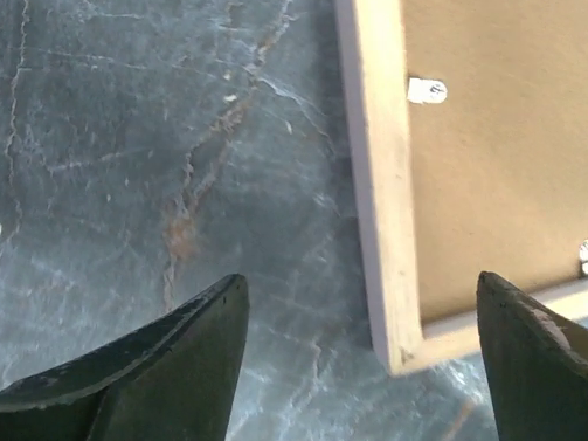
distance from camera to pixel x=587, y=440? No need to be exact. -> Roughly 7 cm from the viewpoint.
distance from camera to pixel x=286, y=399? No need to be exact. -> Roughly 22 cm from the viewpoint.
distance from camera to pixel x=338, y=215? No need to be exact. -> Roughly 19 cm from the viewpoint.
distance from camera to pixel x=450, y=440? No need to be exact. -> Roughly 25 cm from the viewpoint.
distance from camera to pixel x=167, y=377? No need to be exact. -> Roughly 9 cm from the viewpoint.
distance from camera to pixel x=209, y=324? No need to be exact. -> Roughly 12 cm from the viewpoint.
